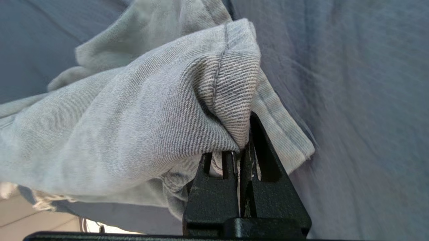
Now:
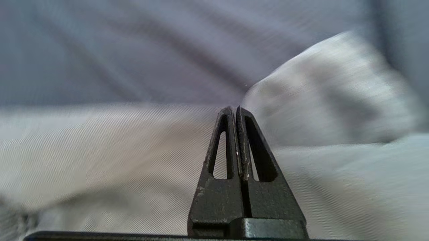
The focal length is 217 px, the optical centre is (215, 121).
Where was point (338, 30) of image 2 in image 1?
out of view
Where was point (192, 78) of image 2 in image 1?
[108, 21]
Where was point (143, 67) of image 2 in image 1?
[80, 21]
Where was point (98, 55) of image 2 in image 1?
[53, 18]
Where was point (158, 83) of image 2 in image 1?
[91, 30]
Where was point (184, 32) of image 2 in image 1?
out of view
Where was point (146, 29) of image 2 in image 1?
out of view
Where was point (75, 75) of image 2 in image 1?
[44, 37]
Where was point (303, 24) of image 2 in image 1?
out of view
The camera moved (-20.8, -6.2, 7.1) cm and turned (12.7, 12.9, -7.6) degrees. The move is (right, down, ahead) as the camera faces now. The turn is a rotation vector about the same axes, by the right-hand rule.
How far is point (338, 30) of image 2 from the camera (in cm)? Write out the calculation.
Match in image 1: out of view, so can't triangulate
Estimated depth ~ 23.2 cm
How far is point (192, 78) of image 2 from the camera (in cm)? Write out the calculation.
Match in image 1: (108, 21)
Lens distortion: small
Corrected for the turn = (108, 21) rotated by (-12.7, -12.9, 7.6) degrees = (64, 48)
Parallax in x = 64 - 192 = -128 px
Pixels from centre = 64 - 215 = -151 px
Depth = (focal length * move right - pixels from centre * move ahead) / parallax = (217 * (-20.8) - (-151) * 7.1) / (-128) = (-4513.6 - (-1072.1)) / (-128) = -3441.5 / (-128) = 26.9 cm
